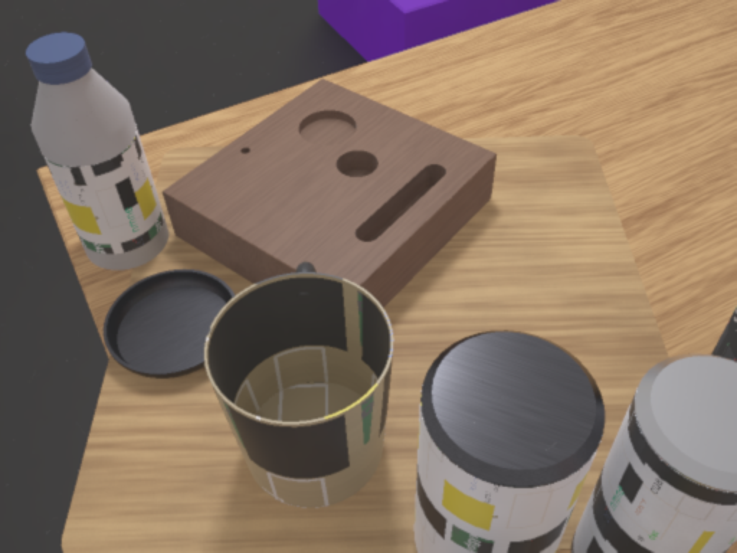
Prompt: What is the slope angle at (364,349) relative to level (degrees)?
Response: 86 degrees

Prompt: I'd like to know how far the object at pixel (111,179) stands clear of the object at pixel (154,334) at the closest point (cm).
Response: 2.4 cm

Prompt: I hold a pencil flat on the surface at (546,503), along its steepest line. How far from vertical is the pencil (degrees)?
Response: 0 degrees

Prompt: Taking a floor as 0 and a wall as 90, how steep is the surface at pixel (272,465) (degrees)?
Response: 86 degrees

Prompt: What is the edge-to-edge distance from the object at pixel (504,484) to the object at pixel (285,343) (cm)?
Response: 2.3 cm

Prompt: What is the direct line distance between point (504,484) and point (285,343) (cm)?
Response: 16.9 cm

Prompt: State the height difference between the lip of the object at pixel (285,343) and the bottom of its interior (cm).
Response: 8.4 cm

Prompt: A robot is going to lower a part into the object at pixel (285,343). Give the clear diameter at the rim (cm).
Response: 8.1 cm

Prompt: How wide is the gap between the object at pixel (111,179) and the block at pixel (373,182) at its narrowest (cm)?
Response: 0.4 cm

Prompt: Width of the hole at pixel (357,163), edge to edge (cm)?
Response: 2.8 cm

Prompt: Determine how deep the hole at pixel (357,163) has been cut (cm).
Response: 1.6 cm

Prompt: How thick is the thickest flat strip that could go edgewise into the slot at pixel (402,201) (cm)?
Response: 1.5 cm

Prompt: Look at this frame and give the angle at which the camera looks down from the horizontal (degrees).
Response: 48 degrees

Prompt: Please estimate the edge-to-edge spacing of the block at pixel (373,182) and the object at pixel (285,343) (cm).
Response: 0.7 cm

